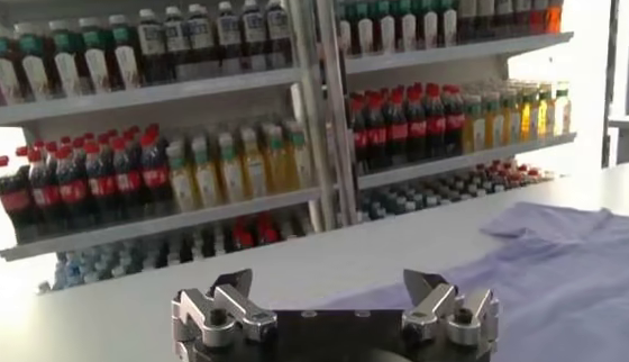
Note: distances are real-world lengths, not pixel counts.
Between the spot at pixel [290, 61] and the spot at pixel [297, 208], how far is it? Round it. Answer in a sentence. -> The spot at pixel [290, 61] lies at a distance from the spot at pixel [297, 208] of about 54cm.
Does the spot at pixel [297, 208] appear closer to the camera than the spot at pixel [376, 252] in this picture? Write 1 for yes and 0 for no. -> 0
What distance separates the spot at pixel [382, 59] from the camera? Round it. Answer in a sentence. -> The spot at pixel [382, 59] lies at roughly 116cm from the camera.
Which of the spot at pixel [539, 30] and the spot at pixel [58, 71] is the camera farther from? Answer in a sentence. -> For the spot at pixel [539, 30] versus the spot at pixel [58, 71], the deeper object is the spot at pixel [539, 30].
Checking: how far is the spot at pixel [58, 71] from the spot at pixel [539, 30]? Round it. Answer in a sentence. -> A string stretched from the spot at pixel [58, 71] to the spot at pixel [539, 30] would measure 154cm.
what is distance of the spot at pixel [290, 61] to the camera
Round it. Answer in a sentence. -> The z-distance from the camera to the spot at pixel [290, 61] is 112cm.
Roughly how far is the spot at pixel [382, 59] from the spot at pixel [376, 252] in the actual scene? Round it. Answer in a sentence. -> Between the spot at pixel [382, 59] and the spot at pixel [376, 252], the distance is 80cm.
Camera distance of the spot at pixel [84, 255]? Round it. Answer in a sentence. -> From where the picture was taken, the spot at pixel [84, 255] is about 124cm away.
